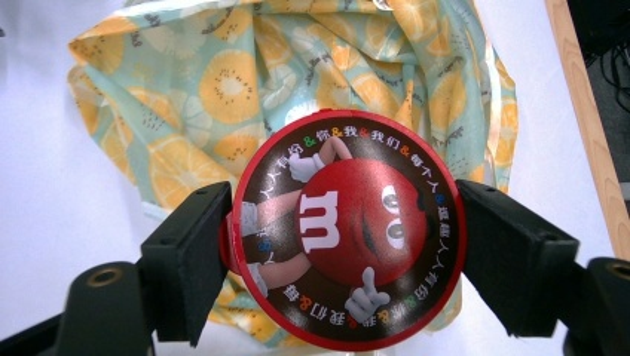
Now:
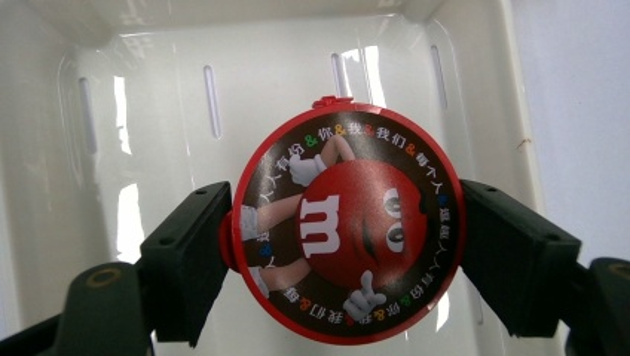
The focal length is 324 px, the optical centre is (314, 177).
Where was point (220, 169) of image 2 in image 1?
out of view
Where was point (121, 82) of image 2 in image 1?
out of view
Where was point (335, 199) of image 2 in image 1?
moved
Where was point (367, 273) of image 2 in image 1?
moved
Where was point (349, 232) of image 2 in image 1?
moved
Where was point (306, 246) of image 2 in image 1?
moved
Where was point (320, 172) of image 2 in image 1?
moved
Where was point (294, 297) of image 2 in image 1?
moved
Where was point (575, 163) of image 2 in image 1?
out of view
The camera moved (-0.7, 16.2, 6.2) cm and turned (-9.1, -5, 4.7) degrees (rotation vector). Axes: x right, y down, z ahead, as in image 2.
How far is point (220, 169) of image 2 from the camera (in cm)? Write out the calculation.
Match in image 1: out of view, so can't triangulate
Estimated depth ~ 15.7 cm
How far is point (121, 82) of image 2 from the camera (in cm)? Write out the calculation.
Match in image 1: out of view, so can't triangulate
Estimated depth ~ 15.1 cm
